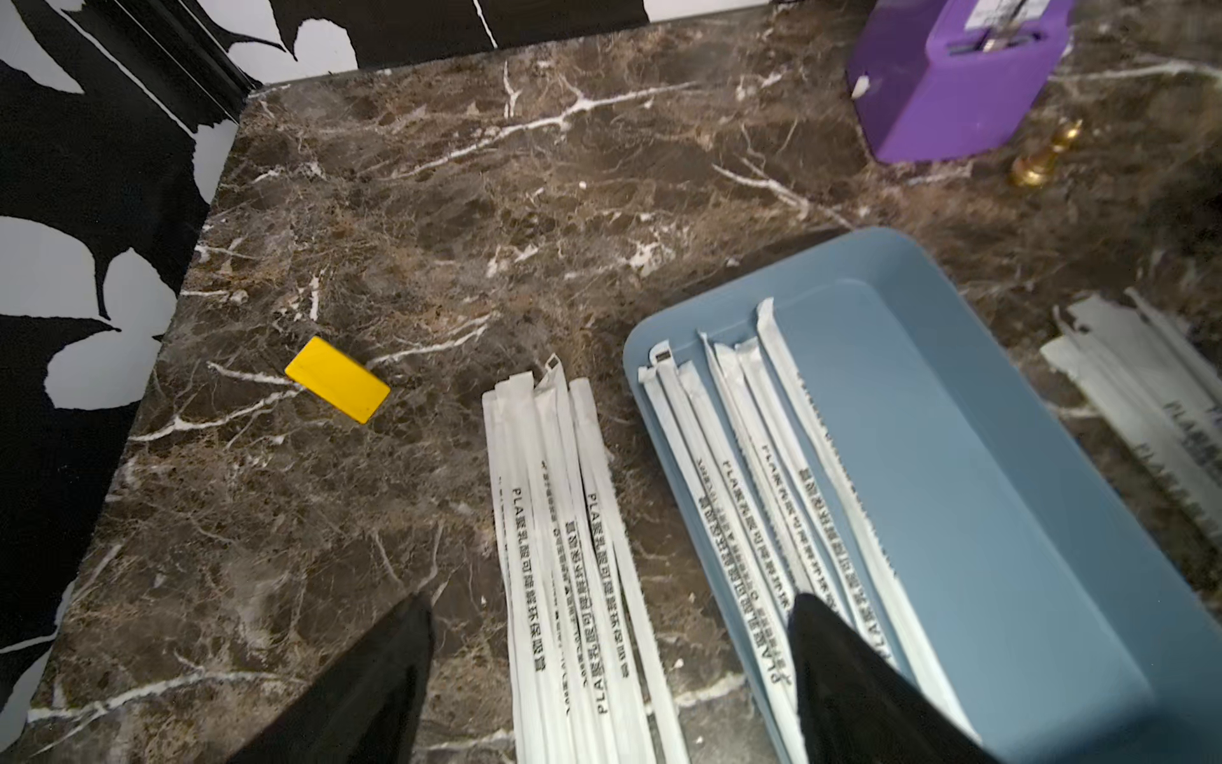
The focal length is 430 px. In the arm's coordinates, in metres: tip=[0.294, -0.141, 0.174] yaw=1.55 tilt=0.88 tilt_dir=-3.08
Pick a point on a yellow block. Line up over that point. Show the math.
Yellow block: at (320, 370)
Going straight down, the gripper lands at: (629, 586)
Error right in the picture: about -0.201 m
Error up in the picture: about 0.123 m
Picture right, in the arm's axes = (cos(yaw), sin(yaw)) = (cos(1.55), sin(1.55)) = (0.021, 1.000)
Picture up, in the arm's axes = (-sin(yaw), cos(yaw)) = (-1.000, 0.021)
Move = error right * picture right + error up * picture up = -0.201 * (0.021, 1.000) + 0.123 * (-1.000, 0.021) = (-0.127, -0.198) m
Target = tip + move = (0.294, -0.141) + (-0.127, -0.198) = (0.167, -0.339) m
Length of the move = sqrt((-0.127)^2 + (-0.198)^2) = 0.235 m
Lined up before moving (within 0.02 m)? 0.235 >= 0.02, so no
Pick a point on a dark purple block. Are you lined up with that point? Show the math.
Dark purple block: at (944, 104)
Going straight down, the gripper lands at: (629, 586)
Error right in the picture: about 0.218 m
Error up in the picture: about 0.271 m
Picture right, in the arm's axes = (cos(yaw), sin(yaw)) = (cos(1.55), sin(1.55)) = (0.021, 1.000)
Picture up, in the arm's axes = (-sin(yaw), cos(yaw)) = (-1.000, 0.021)
Move = error right * picture right + error up * picture up = 0.218 * (0.021, 1.000) + 0.271 * (-1.000, 0.021) = (-0.266, 0.224) m
Target = tip + move = (0.294, -0.141) + (-0.266, 0.224) = (0.028, 0.083) m
Length of the move = sqrt((-0.266)^2 + 0.224^2) = 0.348 m
Lined up (within 0.02 m)? 0.348 >= 0.02, so no
